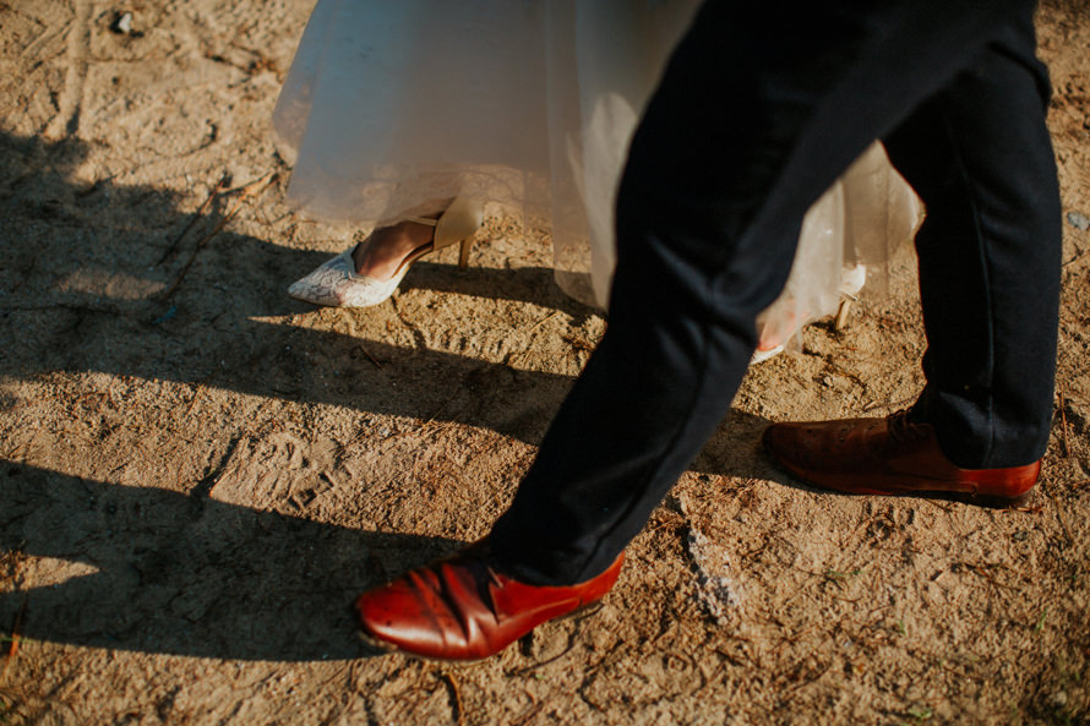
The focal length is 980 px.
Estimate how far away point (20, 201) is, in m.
1.248
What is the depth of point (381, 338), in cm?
113.6
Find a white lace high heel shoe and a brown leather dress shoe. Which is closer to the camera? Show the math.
White lace high heel shoe: pixel (371, 290), depth ≈ 112.9 cm
Brown leather dress shoe: pixel (890, 462), depth ≈ 93.6 cm
Depths: 93.6 < 112.9
Answer: brown leather dress shoe
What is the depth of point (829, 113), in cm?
61.9
